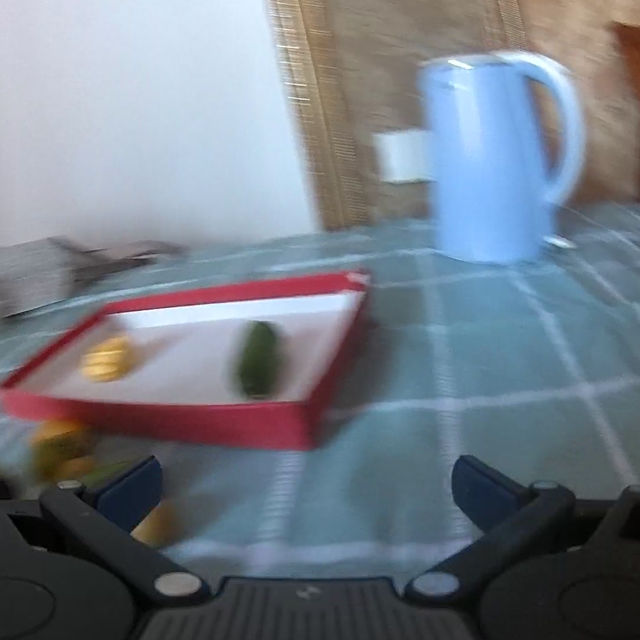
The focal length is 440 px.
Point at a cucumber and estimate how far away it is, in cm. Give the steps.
Pixel: (260, 360)
Edges: (240, 354), (281, 367)
Size in the image = √((281 − 240)² + (367 − 354)²) = 43 px
True size ≈ 3.0 cm
Distance = focal length × true size / size in the image = 440 × 3.0 / 43 = 30.7 cm
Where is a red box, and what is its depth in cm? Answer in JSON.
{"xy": [171, 413], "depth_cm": 25.6}
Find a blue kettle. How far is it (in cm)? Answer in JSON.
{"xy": [496, 192], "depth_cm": 41.6}
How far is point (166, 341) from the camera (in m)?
0.419
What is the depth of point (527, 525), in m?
0.069
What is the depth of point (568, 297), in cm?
33.6
